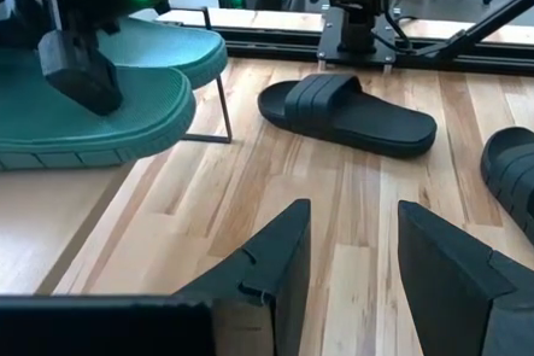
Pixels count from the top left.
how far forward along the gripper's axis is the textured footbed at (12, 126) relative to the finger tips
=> 161 mm.
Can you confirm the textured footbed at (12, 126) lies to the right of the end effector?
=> No.
